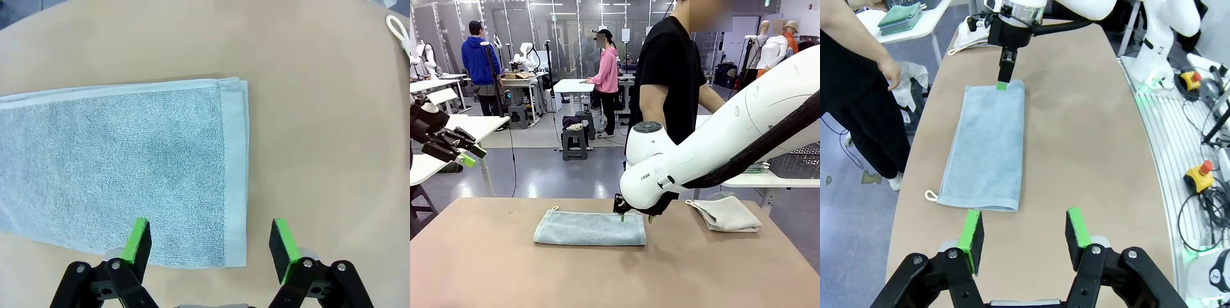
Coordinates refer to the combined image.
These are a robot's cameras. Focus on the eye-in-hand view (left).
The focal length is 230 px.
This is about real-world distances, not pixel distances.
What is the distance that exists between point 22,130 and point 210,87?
0.215 metres

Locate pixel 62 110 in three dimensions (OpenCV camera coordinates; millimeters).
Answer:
(-145, -50, 198)

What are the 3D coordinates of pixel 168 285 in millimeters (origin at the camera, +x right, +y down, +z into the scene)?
(-41, 137, 225)

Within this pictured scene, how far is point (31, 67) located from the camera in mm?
192

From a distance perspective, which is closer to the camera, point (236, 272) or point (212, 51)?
point (212, 51)

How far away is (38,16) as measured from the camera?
0.182m

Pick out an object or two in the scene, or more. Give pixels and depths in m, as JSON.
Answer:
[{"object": "towel", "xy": [115, 166], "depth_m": 0.204}]

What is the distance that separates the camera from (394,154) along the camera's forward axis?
0.192 m

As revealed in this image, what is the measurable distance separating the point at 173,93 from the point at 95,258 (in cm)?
19.7

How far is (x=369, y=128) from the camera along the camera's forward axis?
0.620 ft

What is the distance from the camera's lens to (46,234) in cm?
22.3

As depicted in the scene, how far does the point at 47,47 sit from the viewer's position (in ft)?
0.619

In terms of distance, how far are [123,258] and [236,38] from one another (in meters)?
0.186

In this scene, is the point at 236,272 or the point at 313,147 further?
the point at 236,272

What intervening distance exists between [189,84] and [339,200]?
0.591 feet

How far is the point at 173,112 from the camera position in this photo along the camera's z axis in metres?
0.195

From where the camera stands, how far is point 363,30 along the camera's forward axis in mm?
174

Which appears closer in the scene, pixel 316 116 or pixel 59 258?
pixel 316 116
